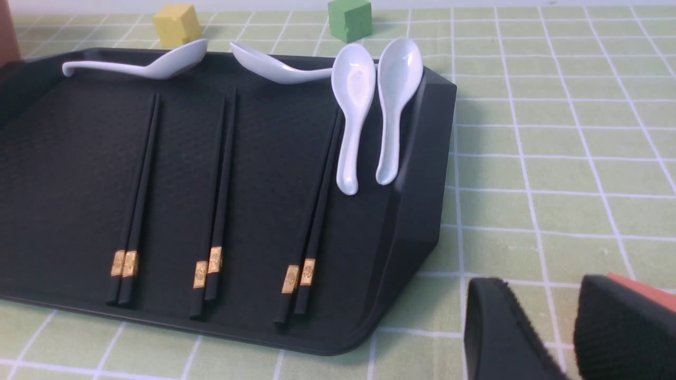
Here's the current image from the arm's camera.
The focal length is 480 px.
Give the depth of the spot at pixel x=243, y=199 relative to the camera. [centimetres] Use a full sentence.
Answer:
The distance from the camera to the spot at pixel x=243, y=199 is 34.7 centimetres.
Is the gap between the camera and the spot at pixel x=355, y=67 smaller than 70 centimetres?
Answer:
Yes
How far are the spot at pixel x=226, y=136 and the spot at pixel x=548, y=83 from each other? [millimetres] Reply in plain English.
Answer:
Straight-line distance, the spot at pixel x=226, y=136 to the spot at pixel x=548, y=83: 290 millimetres.
